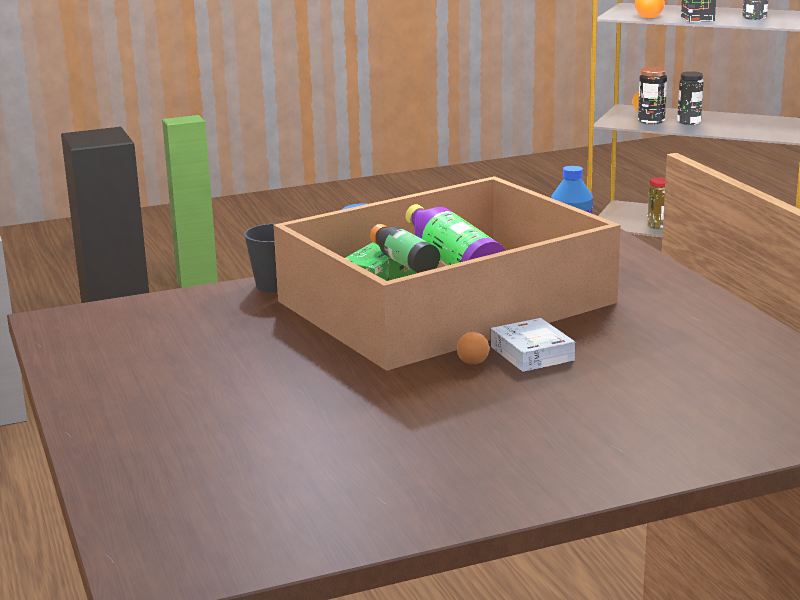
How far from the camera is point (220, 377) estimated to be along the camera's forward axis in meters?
1.748

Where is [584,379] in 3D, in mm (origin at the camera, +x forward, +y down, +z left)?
(1717, 102, -237)

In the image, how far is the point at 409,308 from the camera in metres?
1.745

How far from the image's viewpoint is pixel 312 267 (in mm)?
1870

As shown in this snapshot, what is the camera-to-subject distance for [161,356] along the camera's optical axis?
1.814 m

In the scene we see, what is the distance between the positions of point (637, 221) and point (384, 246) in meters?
2.233

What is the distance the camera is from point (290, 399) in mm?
1683

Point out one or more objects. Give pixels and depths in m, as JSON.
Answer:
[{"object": "ball", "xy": [473, 348], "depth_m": 1.742}]

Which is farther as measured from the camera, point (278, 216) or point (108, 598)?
point (278, 216)

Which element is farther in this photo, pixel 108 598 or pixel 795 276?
pixel 795 276

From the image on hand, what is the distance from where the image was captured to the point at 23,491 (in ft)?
10.553

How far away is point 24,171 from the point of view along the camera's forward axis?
16.544 feet

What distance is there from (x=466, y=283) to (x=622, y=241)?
1.654 ft

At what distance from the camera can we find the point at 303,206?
5.226m

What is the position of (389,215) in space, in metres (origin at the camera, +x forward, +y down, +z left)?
(2.040, -0.129, 0.016)

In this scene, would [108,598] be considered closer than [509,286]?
Yes

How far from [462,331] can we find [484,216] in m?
0.384

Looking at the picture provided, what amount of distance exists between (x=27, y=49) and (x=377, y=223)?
3.256 m
